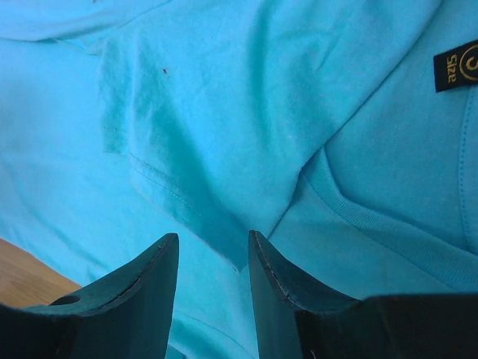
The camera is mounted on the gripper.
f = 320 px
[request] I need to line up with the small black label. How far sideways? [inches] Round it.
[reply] 4 inches right
